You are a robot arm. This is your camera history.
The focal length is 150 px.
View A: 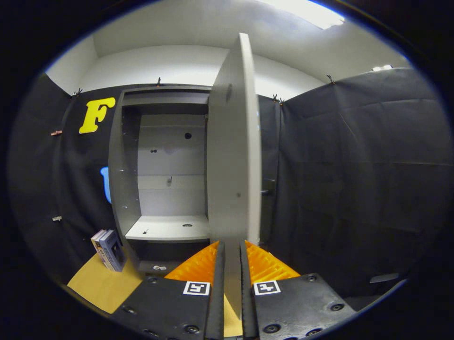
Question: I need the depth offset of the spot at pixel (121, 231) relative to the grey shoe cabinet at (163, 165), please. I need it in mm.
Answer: -327mm

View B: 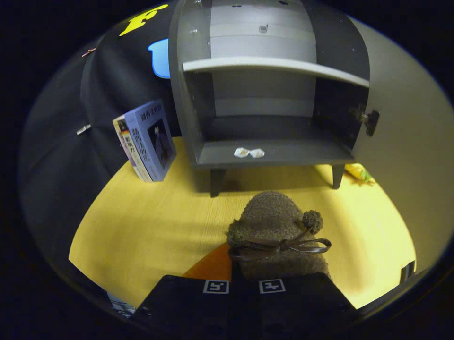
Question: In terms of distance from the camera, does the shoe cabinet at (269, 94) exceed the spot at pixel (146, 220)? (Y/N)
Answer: Y

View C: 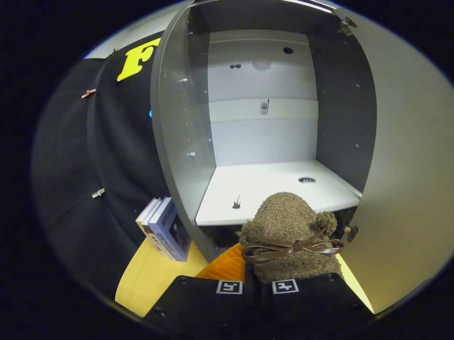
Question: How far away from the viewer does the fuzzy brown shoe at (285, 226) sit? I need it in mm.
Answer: 122mm

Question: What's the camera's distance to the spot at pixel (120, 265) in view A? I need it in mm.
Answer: 478mm

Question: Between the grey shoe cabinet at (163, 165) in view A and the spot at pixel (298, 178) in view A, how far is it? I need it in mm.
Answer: 909mm

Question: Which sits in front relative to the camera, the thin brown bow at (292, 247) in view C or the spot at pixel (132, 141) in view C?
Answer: the thin brown bow at (292, 247) in view C

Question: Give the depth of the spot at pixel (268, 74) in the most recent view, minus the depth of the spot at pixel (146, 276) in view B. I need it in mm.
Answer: 175mm

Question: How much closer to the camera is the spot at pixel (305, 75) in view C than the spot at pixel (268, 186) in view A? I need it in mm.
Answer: 874mm

